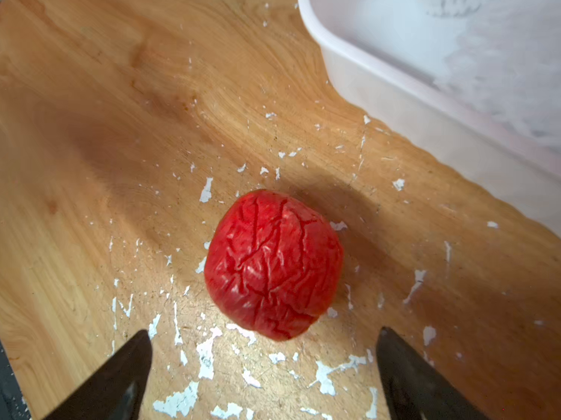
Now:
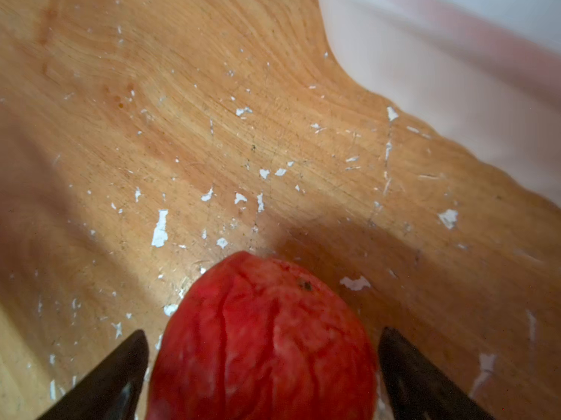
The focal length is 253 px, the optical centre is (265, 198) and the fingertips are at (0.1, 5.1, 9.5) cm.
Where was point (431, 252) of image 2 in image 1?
[387, 206]
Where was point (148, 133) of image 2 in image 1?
[204, 127]
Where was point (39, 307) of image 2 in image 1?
[110, 245]
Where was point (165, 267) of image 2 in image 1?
[207, 216]
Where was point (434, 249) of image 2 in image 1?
[389, 203]
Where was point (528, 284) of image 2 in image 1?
[446, 225]
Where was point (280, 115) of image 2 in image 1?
[294, 118]
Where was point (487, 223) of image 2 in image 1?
[422, 187]
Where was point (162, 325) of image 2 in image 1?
[202, 256]
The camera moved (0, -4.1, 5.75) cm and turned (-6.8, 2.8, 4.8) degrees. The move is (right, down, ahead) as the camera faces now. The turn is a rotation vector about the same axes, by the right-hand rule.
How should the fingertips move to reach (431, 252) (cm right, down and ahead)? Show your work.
Same point in image 1: (387, 206)
Lens distortion: small
Corrected for the turn = (387, 206) rotated by (6.8, -2.8, -4.8) degrees = (372, 167)
Parallax in y = 167 − 252 = -85 px
Pixels from centre = 167 − 198 = -31 px
Depth = (focal length × move down − pixels from centre × move ahead) / parallax = (253 × (-4.1) − (-31) × 5.75) / (-85) = (-1037.3 − (-178.25)) / (-85) = -859.05 / (-85) = 10.1 cm
Right of the camera ≈ 6.7 cm
Down from the camera ≈ 2.0 cm
Offset = (right, down, depth) − fingertips = (6.7, 2.0, 10.1) − (0.1, 5.1, 9.5) = (6.6, -3.1, 0.6) cm
Would closing now pinch that exact spot? no
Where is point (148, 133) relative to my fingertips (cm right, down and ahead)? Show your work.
Same point in image 1: (204, 127)
Lens distortion: small, but non-square pixels can throw off triangulation
Estimated depth ≈ 14.7 cm
Right of the camera ≈ -6.8 cm
Down from the camera ≈ -3.5 cm
Offset = (right, down, depth) − fingertips = (-6.8, -3.5, 14.7) − (0.1, 5.1, 9.5) = (-6.9, -8.6, 5.2) cm
Would closing now pinch that exact spot? no
